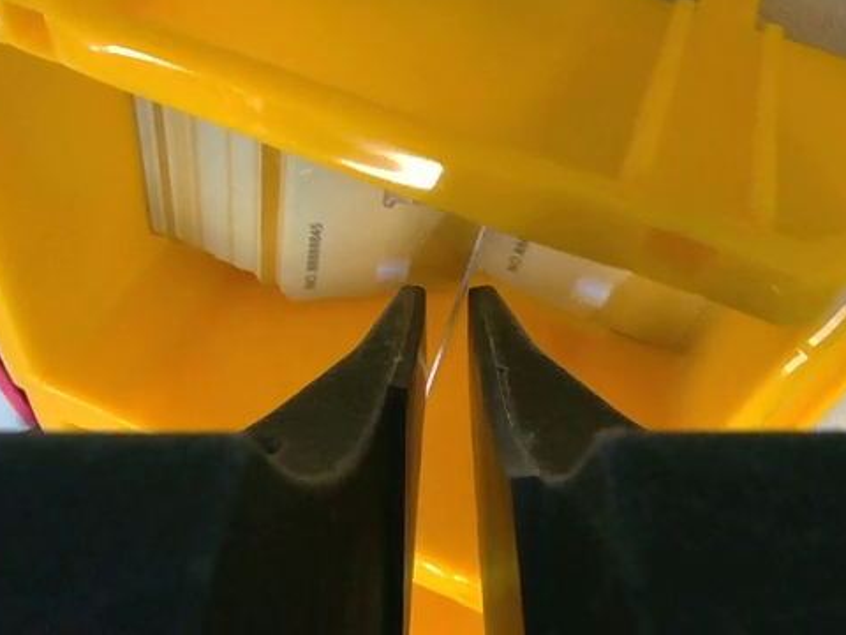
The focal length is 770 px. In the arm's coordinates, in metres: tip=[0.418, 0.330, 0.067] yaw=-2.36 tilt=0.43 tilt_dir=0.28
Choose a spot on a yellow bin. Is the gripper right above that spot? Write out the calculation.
Yellow bin: pixel (640, 157)
Going straight down, the gripper lands at: (528, 160)
Error right in the picture ≈ 0.033 m
Error up in the picture ≈ 0.055 m
Picture right, in the arm's axes = (cos(yaw), sin(yaw)) = (cos(-2.36), sin(-2.36)) = (-0.710, -0.704)
Picture up, in the arm's axes = (-sin(yaw), cos(yaw)) = (0.704, -0.710)
Move = error right · picture right + error up · picture up = 0.033 · (-0.710, -0.704) + 0.055 · (0.704, -0.710) = (0.015, -0.062) m
Target = tip + move = (0.418, 0.330) + (0.015, -0.062) = (0.433, 0.268) m
Distance to move = √(0.015² + (-0.062)²) = 0.064 m
Lined up (within 0.02 m)? 0.064 ≥ 0.02, so no
